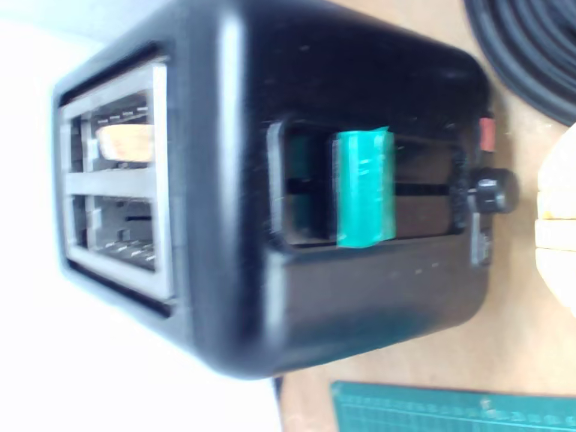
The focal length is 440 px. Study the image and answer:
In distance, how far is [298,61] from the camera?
0.217 meters

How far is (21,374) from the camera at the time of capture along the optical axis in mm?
471

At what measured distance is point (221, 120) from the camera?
204 millimetres

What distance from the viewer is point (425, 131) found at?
281 millimetres

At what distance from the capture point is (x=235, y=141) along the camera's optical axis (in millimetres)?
202

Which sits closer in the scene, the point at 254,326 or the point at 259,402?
the point at 254,326

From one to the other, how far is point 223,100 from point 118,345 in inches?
16.86

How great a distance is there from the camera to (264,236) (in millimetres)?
209

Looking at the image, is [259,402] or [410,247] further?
[259,402]

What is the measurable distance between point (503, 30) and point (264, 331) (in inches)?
11.11

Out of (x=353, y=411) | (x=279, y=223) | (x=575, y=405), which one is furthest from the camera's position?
(x=353, y=411)

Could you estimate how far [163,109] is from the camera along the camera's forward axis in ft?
0.815

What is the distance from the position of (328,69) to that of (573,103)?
0.193 m

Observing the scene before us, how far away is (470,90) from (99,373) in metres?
0.481

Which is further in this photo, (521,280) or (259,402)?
(259,402)

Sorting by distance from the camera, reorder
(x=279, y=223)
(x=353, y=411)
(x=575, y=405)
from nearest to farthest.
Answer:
(x=279, y=223) < (x=575, y=405) < (x=353, y=411)

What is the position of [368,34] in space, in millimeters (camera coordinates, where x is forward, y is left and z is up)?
(249, -44, 100)

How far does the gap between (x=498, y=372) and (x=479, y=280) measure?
0.095m

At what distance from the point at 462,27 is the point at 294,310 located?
305mm

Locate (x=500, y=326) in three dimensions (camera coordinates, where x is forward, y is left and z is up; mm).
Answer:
(366, -174, -91)

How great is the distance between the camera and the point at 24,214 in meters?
0.529

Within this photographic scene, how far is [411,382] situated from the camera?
1.424 ft

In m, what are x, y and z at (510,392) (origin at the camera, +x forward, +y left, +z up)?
(0.360, -0.180, -0.142)
